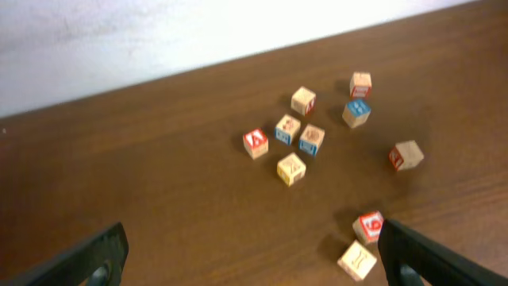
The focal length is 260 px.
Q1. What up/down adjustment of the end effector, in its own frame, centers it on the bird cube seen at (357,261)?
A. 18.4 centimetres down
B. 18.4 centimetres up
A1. A

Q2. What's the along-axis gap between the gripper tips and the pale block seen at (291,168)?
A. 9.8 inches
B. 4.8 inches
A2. A

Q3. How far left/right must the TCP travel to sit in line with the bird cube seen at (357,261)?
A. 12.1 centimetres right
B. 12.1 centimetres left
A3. A

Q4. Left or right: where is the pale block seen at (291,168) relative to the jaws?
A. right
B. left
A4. A

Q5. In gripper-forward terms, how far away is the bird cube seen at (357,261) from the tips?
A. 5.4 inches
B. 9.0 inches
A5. A

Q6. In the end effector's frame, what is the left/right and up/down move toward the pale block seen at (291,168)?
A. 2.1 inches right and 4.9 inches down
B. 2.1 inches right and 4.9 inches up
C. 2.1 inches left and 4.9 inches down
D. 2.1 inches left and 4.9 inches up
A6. A

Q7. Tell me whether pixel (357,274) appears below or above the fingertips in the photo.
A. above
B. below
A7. B

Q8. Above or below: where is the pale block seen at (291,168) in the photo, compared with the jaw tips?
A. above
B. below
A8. A

